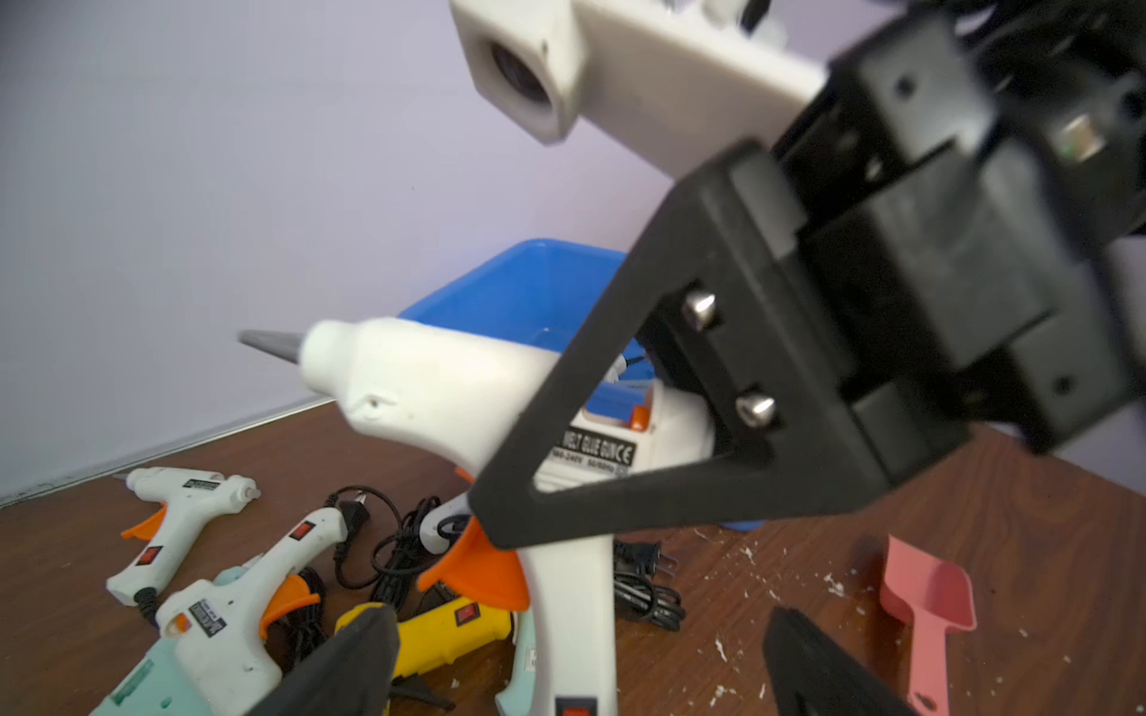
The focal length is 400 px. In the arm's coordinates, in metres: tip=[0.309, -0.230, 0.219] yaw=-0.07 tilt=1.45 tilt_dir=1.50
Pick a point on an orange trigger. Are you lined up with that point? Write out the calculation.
Orange trigger: at (292, 598)
Where the gripper would land if lowered straight down: (573, 614)
Gap right in the picture ≈ -0.178 m
Gap up in the picture ≈ 0.095 m
Picture right, in the arm's axes = (cos(yaw), sin(yaw)) = (cos(-0.07), sin(-0.07)) = (0.998, -0.070)
Picture up, in the arm's axes = (-sin(yaw), cos(yaw)) = (0.070, 0.998)
Move = gap right × picture right + gap up × picture up = -0.178 × (0.998, -0.070) + 0.095 × (0.070, 0.998) = (-0.171, 0.107) m
Target = tip + move = (0.309, -0.230) + (-0.171, 0.107) = (0.138, -0.123) m
Length of the move = √((-0.171)² + 0.107²) = 0.202 m
Lined up (within 0.02 m)? 0.202 ≥ 0.02, so no
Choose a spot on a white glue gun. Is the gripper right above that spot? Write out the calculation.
White glue gun: at (197, 496)
Where the gripper would land if lowered straight down: (573, 614)
Gap right in the picture ≈ -0.312 m
Gap up in the picture ≈ 0.184 m
Picture right, in the arm's axes = (cos(yaw), sin(yaw)) = (cos(-0.07), sin(-0.07)) = (0.998, -0.070)
Picture up, in the arm's axes = (-sin(yaw), cos(yaw)) = (0.070, 0.998)
Move = gap right × picture right + gap up × picture up = -0.312 × (0.998, -0.070) + 0.184 × (0.070, 0.998) = (-0.298, 0.205) m
Target = tip + move = (0.309, -0.230) + (-0.298, 0.205) = (0.011, -0.025) m
Length of the move = √((-0.298)² + 0.205²) = 0.362 m
Lined up (within 0.02 m)? 0.362 ≥ 0.02, so no
